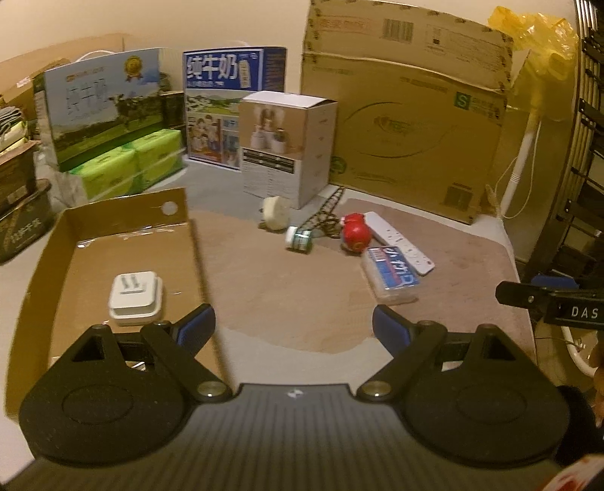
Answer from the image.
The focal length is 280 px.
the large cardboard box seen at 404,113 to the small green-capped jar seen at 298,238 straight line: 11.9 inches
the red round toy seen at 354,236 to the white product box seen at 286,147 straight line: 7.1 inches
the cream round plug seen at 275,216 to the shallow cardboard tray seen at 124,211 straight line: 9.4 inches
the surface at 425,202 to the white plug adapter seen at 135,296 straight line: 20.6 inches
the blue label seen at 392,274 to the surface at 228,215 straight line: 11.2 inches
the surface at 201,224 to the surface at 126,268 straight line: 5.7 inches
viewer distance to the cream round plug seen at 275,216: 16.5 inches
